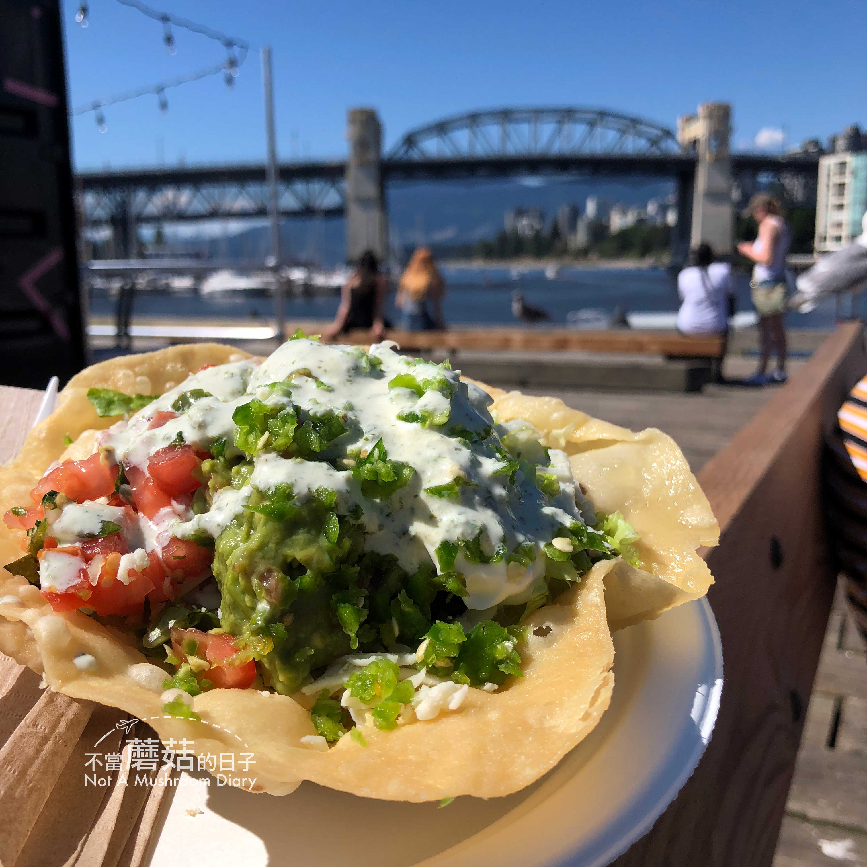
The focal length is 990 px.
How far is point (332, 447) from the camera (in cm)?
26.2
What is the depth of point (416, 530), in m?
0.25
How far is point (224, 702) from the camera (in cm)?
23.0
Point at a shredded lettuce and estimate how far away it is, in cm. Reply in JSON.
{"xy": [117, 401], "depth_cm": 33.3}
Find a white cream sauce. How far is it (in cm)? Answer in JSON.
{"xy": [368, 427], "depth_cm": 26.7}
